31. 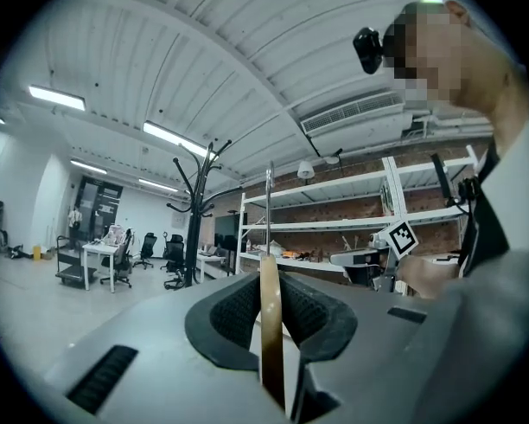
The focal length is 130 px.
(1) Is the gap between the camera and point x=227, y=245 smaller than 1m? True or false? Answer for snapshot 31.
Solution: False
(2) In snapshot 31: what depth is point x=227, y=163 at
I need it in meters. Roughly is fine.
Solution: 2.9m
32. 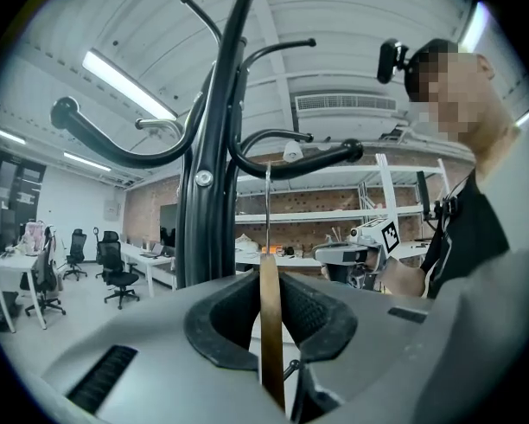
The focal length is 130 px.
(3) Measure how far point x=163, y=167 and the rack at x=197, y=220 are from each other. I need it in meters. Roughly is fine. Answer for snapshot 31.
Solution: 3.7m
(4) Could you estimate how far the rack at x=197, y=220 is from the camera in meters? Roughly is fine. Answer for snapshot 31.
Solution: 0.5m
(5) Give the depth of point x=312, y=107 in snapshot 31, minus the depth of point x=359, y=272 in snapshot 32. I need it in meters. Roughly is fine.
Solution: 1.1m
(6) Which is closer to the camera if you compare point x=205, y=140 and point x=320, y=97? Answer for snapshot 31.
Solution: Point x=320, y=97
